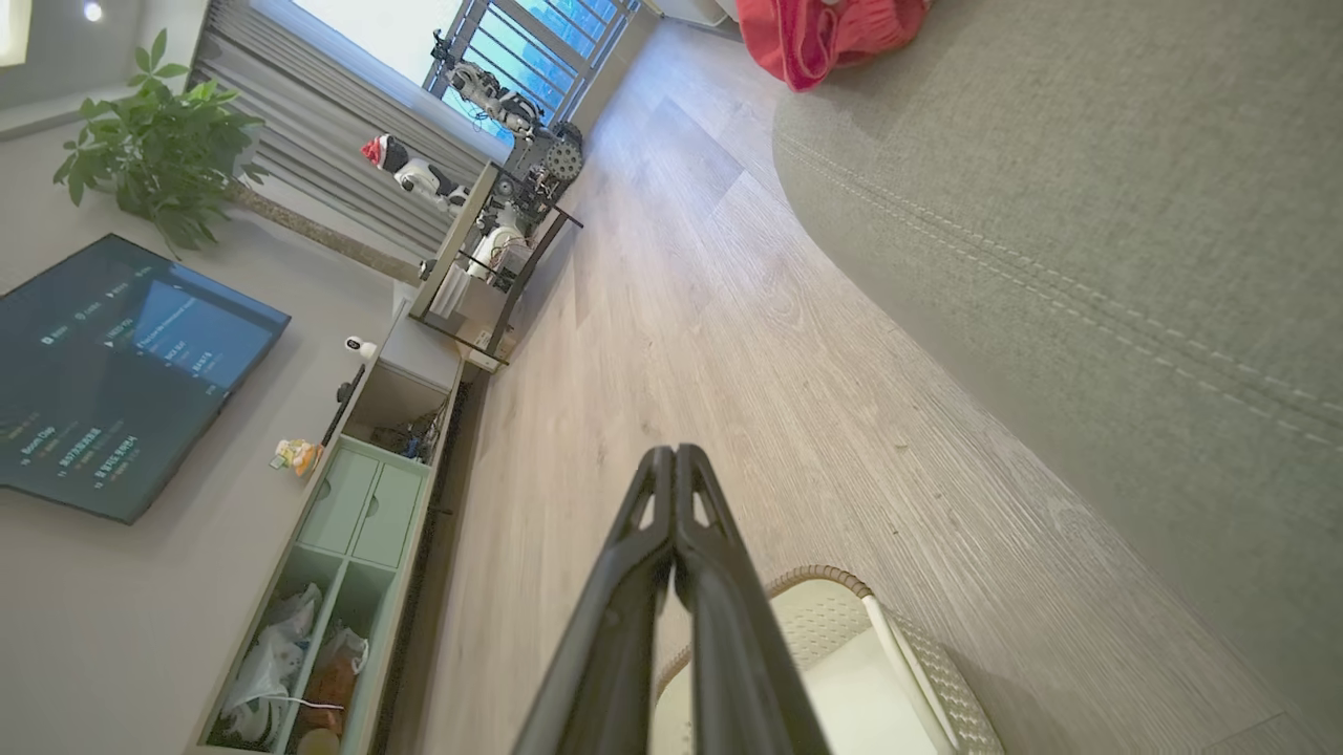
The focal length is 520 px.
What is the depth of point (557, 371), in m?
1.767
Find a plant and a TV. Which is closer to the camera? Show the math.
Plant: at (165, 139), depth: about 250.1 cm
TV: at (137, 342), depth: about 196.0 cm
Depths: 196.0 < 250.1
Answer: TV
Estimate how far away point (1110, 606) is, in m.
0.394
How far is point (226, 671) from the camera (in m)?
1.246
